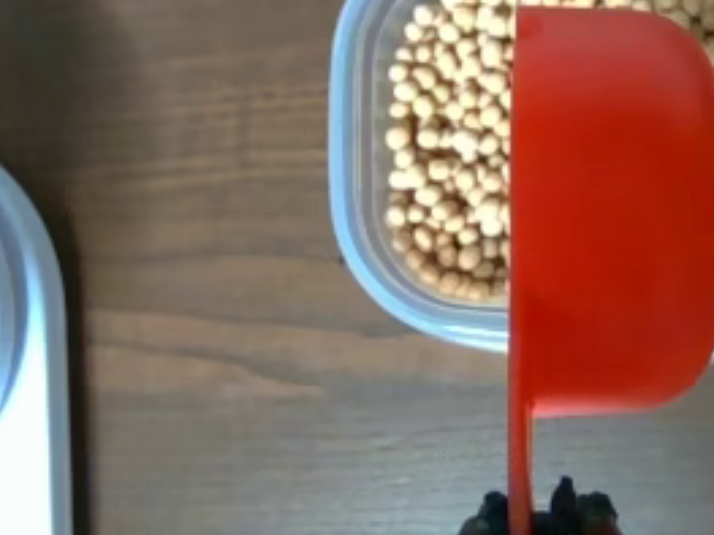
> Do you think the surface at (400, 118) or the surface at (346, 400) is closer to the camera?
The surface at (400, 118) is closer.
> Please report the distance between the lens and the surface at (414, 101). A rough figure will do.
The camera is 0.25 metres from the surface at (414, 101).
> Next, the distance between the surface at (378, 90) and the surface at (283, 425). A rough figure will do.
I'd say 0.14 metres.
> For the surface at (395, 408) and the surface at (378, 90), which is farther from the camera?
That's the surface at (395, 408).
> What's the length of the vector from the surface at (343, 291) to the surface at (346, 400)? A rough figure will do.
About 0.04 metres, straight-line.
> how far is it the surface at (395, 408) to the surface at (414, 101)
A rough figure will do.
0.11 metres or so.
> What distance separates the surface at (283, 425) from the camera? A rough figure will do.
0.33 metres, roughly.
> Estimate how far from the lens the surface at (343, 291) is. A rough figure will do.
Roughly 0.32 metres from the viewpoint.
